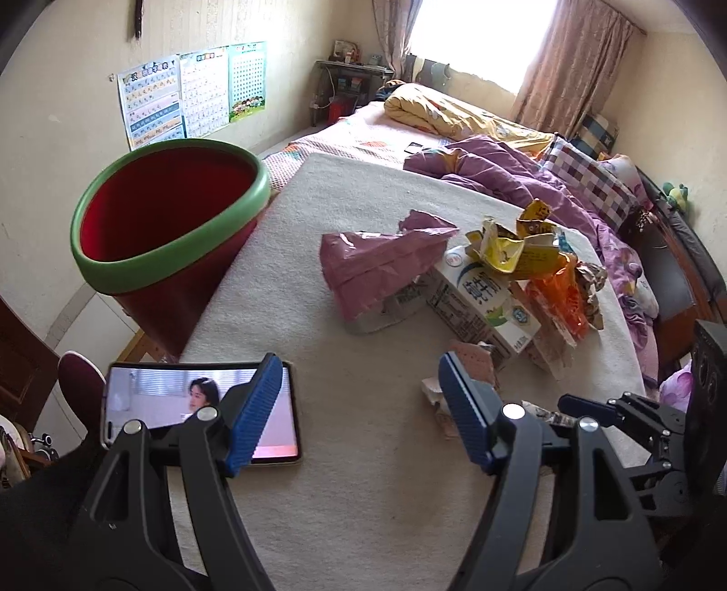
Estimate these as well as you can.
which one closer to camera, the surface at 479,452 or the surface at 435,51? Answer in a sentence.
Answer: Looking at the surface at 479,452 and the surface at 435,51, what sits nearer the lens is the surface at 479,452.
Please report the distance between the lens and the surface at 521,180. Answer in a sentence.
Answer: The z-distance from the camera to the surface at 521,180 is 39.8 inches.
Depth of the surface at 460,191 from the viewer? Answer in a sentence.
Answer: The camera sees the surface at 460,191 at a depth of 15.8 inches.
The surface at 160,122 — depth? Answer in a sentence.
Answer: From the viewpoint of this photo, the surface at 160,122 is 39.7 inches away.
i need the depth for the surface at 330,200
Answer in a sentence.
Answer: The surface at 330,200 lies at roughly 12.8 inches from the camera.
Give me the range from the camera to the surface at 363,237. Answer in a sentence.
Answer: Looking through the camera, the surface at 363,237 is about 8.6 inches away.
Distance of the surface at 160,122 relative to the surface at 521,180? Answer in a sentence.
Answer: The estimated distance from the surface at 160,122 to the surface at 521,180 is 71.6 inches.
